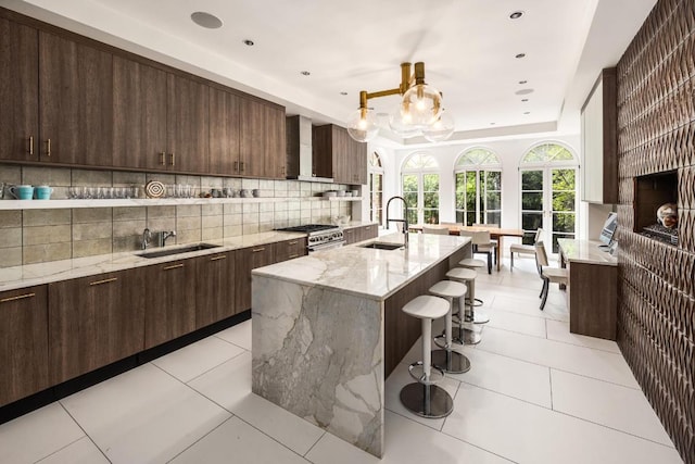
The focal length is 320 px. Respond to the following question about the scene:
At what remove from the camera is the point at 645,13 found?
227 cm

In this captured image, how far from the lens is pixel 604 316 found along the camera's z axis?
3.21m

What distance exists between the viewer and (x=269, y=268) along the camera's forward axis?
2.33m

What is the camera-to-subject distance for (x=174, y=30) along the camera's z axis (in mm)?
2883

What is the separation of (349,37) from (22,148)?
2711 mm

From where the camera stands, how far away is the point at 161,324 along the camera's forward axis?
110 inches

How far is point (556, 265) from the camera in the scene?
673cm

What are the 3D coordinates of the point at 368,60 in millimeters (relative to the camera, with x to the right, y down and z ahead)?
(230, -1866, 3520)

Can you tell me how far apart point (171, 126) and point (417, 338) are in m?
3.21

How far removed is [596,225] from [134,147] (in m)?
5.87

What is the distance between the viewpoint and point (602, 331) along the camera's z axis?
3.24 m

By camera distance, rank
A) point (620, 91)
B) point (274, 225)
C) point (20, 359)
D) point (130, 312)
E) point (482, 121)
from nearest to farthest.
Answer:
point (20, 359) < point (130, 312) < point (620, 91) < point (274, 225) < point (482, 121)

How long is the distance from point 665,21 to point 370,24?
2.01 m

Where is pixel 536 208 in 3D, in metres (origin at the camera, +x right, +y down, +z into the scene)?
(4.25, -0.54, 7.27)

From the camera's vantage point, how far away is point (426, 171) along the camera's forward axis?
332 inches

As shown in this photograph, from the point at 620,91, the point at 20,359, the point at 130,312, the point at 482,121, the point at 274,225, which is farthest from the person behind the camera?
the point at 482,121

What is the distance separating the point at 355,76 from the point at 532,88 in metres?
2.49

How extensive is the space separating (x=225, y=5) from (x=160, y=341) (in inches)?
111

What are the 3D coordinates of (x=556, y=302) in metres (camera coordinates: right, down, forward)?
(2.78, 0.94, 4.30)

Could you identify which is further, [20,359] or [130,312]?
[130,312]

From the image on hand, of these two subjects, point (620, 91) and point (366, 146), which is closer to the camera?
point (620, 91)

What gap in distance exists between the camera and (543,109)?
5488 mm
